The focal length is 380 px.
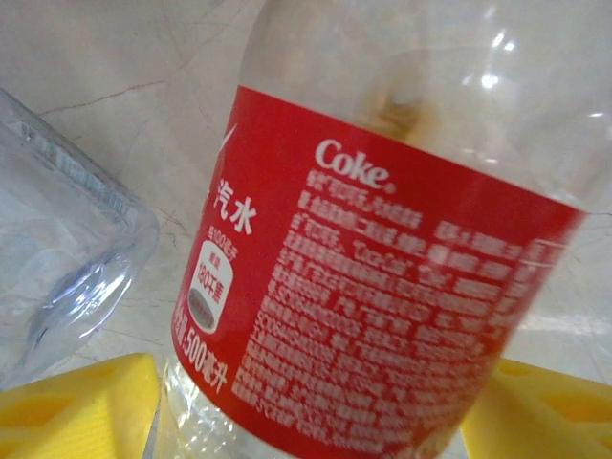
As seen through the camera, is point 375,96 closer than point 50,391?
No

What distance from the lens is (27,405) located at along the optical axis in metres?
0.069

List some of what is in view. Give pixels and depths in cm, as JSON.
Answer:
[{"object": "red Coke label", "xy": [382, 297], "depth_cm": 5.4}]

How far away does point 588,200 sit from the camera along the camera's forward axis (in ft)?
0.313

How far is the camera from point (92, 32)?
10.3 cm

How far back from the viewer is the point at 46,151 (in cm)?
11.3

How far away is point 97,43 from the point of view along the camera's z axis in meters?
0.103

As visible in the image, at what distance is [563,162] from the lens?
0.094 meters

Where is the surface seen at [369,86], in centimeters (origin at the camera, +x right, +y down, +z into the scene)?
(1.8, -3.7, 9.5)

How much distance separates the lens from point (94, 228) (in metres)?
0.117

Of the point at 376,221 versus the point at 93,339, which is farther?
the point at 93,339

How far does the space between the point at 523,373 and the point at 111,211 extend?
0.116 meters

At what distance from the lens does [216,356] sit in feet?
0.205

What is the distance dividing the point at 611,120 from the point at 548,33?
0.026 m

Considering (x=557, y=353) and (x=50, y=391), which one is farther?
(x=557, y=353)

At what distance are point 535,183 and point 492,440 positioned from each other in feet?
0.205

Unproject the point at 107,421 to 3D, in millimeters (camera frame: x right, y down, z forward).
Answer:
(-36, 36, 70)

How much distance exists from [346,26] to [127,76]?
0.061 metres
